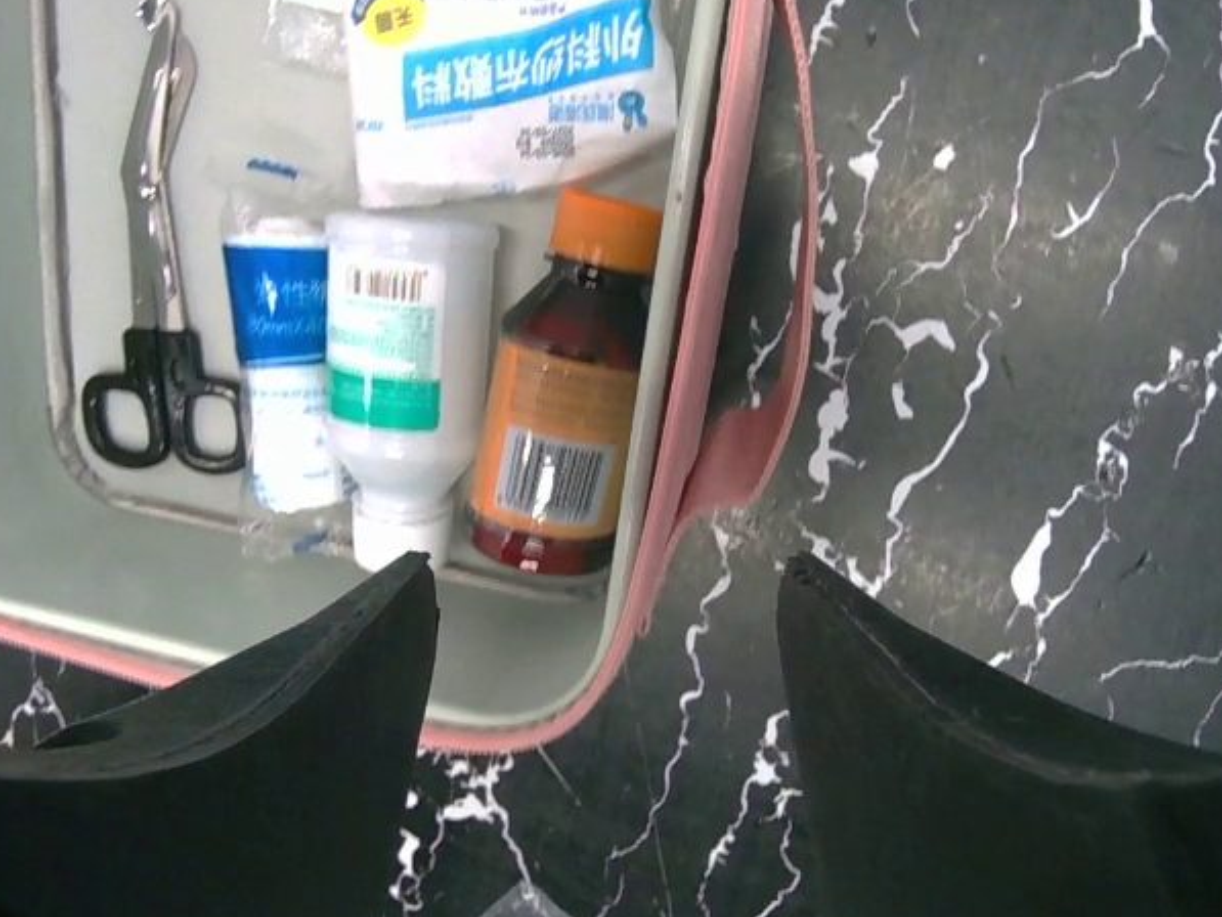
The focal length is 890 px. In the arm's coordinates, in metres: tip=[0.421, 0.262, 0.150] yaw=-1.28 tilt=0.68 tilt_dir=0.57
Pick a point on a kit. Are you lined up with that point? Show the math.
Kit: pixel (739, 467)
Where the gripper would land if it went straight down: (621, 488)
Gap right in the image ≈ 0.023 m
Gap up in the image ≈ -0.004 m
Image right, in the arm's axes = (cos(yaw), sin(yaw)) = (cos(-1.28), sin(-1.28)) = (0.287, -0.958)
Image up, in the arm's axes = (-sin(yaw), cos(yaw)) = (0.958, 0.287)
Move = gap right × image right + gap up × image up = 0.023 × (0.287, -0.958) + (-0.004) × (0.958, 0.287) = (0.003, -0.023) m
New position = tip + move = (0.421, 0.262) + (0.003, -0.023) = (0.424, 0.239) m
Distance to move = √(0.003² + (-0.023)²) = 0.023 m
Lined up (within 0.02 m)? 0.023 ≥ 0.02, so no
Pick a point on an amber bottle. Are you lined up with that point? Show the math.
Amber bottle: pixel (565, 391)
Where the gripper would land if it went straight down: (621, 488)
Gap right in the image ≈ -0.020 m
Gap up in the image ≈ 0.016 m
Image right, in the arm's axes = (cos(yaw), sin(yaw)) = (cos(-1.28), sin(-1.28)) = (0.287, -0.958)
Image up, in the arm's axes = (-sin(yaw), cos(yaw)) = (0.958, 0.287)
Move = gap right × image right + gap up × image up = -0.020 × (0.287, -0.958) + 0.016 × (0.958, 0.287) = (0.010, 0.024) m
New position = tip + move = (0.421, 0.262) + (0.010, 0.024) = (0.431, 0.286) m
Distance to move = √(0.010² + 0.024²) = 0.026 m
Lined up (within 0.02 m)? 0.026 ≥ 0.02, so no
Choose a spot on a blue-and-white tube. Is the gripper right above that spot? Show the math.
Blue-and-white tube: pixel (283, 344)
Where the gripper would land if it went straight down: (621, 488)
Gap right in the image ≈ -0.104 m
Gap up in the image ≈ 0.025 m
Image right, in the arm's axes = (cos(yaw), sin(yaw)) = (cos(-1.28), sin(-1.28)) = (0.287, -0.958)
Image up, in the arm's axes = (-sin(yaw), cos(yaw)) = (0.958, 0.287)
Move = gap right × image right + gap up × image up = -0.104 × (0.287, -0.958) + 0.025 × (0.958, 0.287) = (-0.006, 0.107) m
New position = tip + move = (0.421, 0.262) + (-0.006, 0.107) = (0.415, 0.369) m
Distance to move = √((-0.006)² + 0.107²) = 0.107 m
Lined up (within 0.02 m)? 0.107 ≥ 0.02, so no
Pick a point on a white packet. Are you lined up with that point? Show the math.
White packet: pixel (510, 66)
Where the gripper would land if it went straight down: (621, 488)
Gap right in the image ≈ -0.038 m
Gap up in the image ≈ 0.097 m
Image right, in the arm's axes = (cos(yaw), sin(yaw)) = (cos(-1.28), sin(-1.28)) = (0.287, -0.958)
Image up, in the arm's axes = (-sin(yaw), cos(yaw)) = (0.958, 0.287)
Move = gap right × image right + gap up × image up = -0.038 × (0.287, -0.958) + 0.097 × (0.958, 0.287) = (0.082, 0.064) m
New position = tip + move = (0.421, 0.262) + (0.082, 0.064) = (0.503, 0.326) m
Distance to move = √(0.082² + 0.064²) = 0.104 m
Lined up (within 0.02 m)? 0.104 ≥ 0.02, so no
